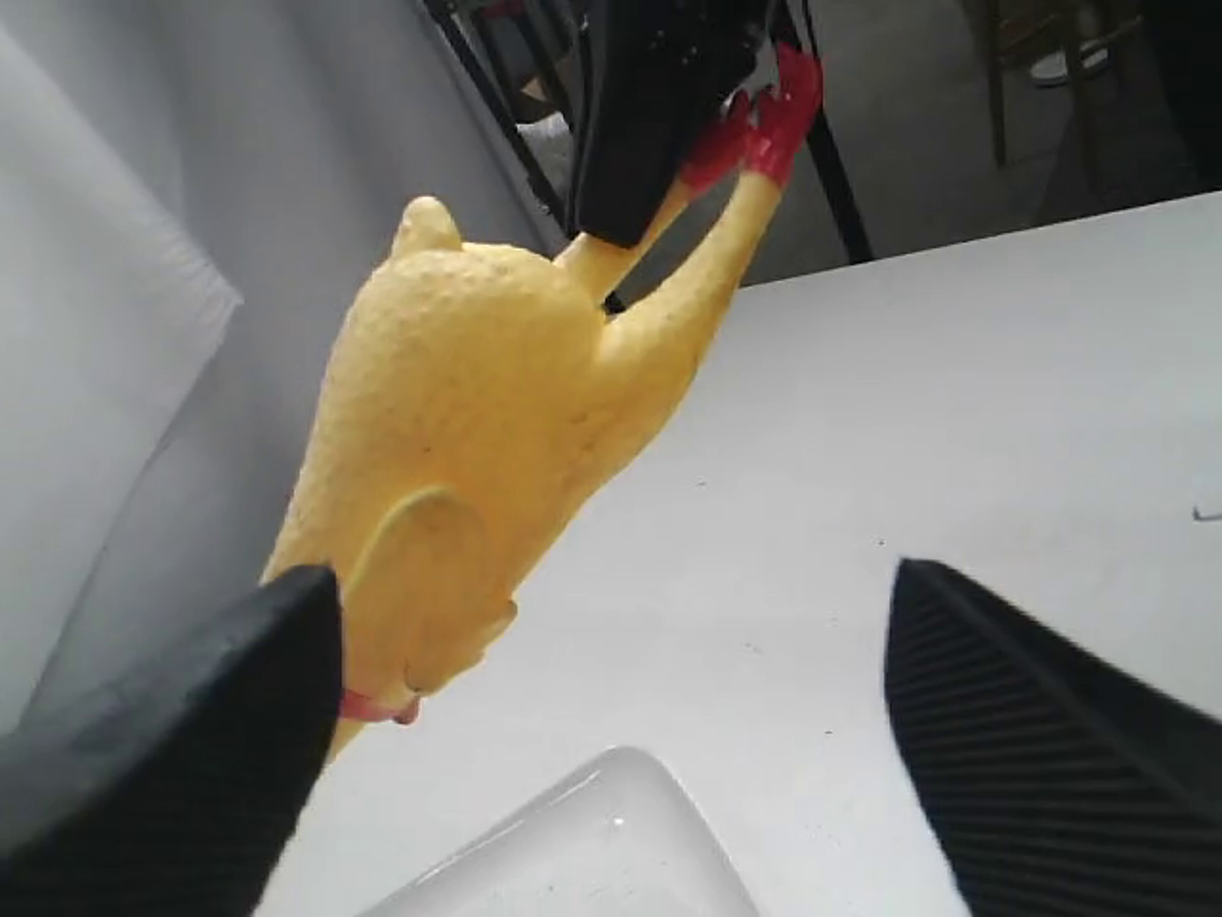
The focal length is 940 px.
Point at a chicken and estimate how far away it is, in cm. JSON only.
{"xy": [485, 400], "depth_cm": 16.0}
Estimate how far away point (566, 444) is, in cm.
16.9
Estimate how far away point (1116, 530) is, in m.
0.463
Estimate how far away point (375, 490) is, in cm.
15.8
